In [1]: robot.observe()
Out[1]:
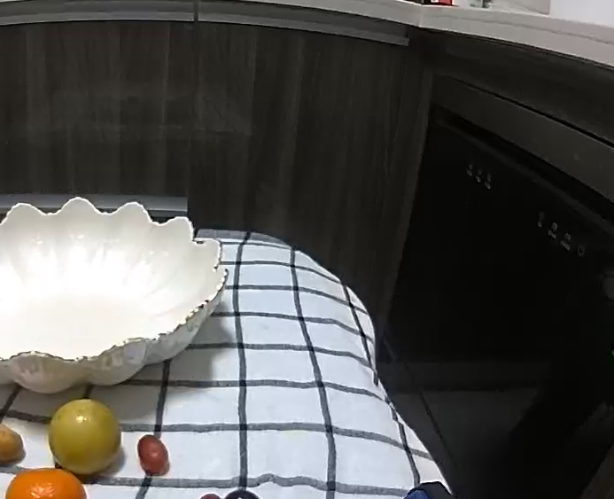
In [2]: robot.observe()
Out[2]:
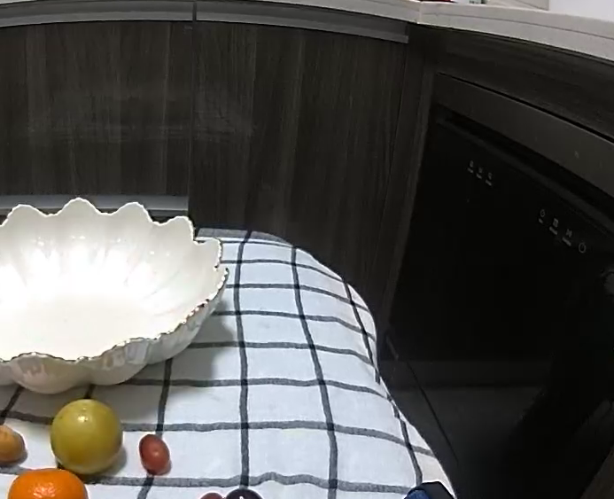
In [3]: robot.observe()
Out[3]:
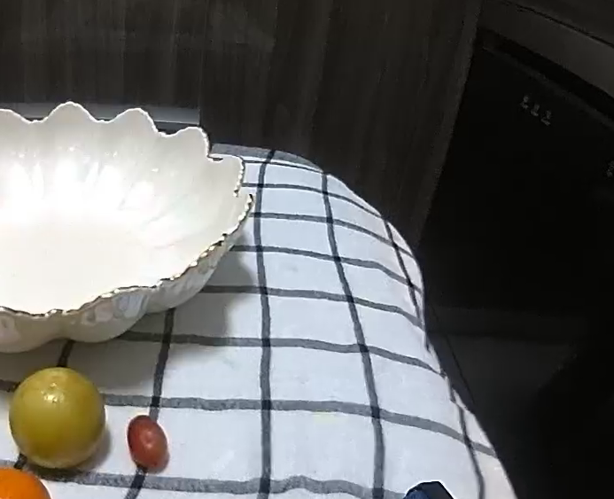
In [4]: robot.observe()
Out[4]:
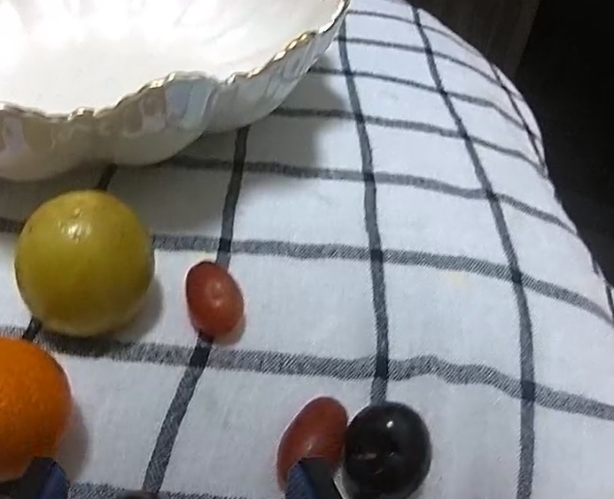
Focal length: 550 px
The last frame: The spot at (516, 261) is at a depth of 229 mm.
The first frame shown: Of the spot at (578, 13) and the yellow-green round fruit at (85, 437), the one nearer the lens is the yellow-green round fruit at (85, 437).
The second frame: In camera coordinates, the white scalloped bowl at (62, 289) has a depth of 508 mm.
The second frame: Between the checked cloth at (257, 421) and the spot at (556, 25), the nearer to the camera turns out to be the checked cloth at (257, 421).
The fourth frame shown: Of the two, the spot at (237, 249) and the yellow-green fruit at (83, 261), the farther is the spot at (237, 249).
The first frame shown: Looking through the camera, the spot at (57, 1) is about 748 mm away.
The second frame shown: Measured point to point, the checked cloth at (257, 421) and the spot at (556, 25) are 502 mm apart.
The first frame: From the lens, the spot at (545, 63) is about 589 mm away.
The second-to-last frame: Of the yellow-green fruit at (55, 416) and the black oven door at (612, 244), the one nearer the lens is the yellow-green fruit.
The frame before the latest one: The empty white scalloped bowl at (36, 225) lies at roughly 395 mm from the camera.
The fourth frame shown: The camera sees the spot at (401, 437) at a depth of 142 mm.
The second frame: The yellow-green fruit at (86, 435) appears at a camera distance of 296 mm.
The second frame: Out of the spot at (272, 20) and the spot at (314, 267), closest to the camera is the spot at (314, 267).
